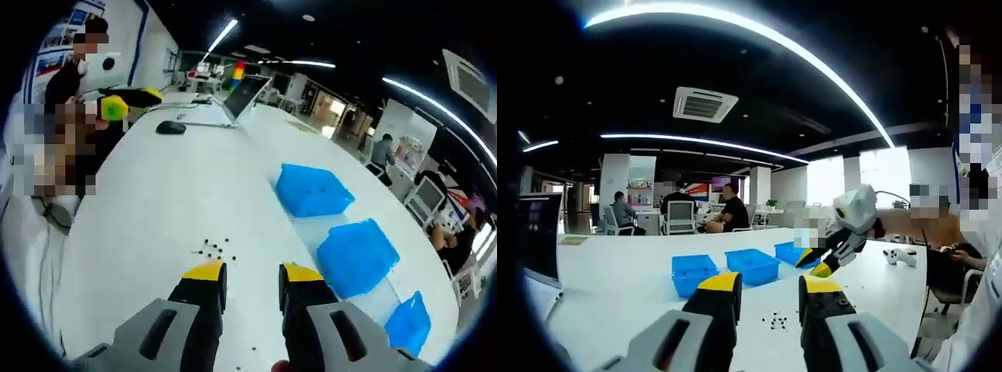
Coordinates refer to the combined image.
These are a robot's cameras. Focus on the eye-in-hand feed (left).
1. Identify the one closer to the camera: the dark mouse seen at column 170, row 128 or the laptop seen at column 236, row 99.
dark mouse
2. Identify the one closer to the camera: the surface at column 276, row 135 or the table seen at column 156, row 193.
table seen at column 156, row 193
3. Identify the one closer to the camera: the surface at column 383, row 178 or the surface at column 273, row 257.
surface at column 273, row 257
